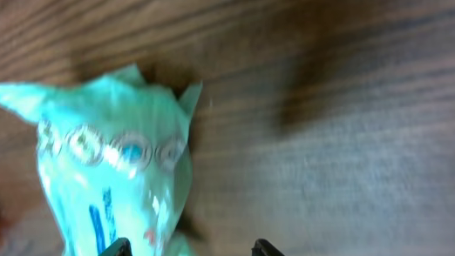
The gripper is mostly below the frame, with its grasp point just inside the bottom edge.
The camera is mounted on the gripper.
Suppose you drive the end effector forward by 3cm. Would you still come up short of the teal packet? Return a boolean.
false
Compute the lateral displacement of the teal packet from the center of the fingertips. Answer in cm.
left: 2.5
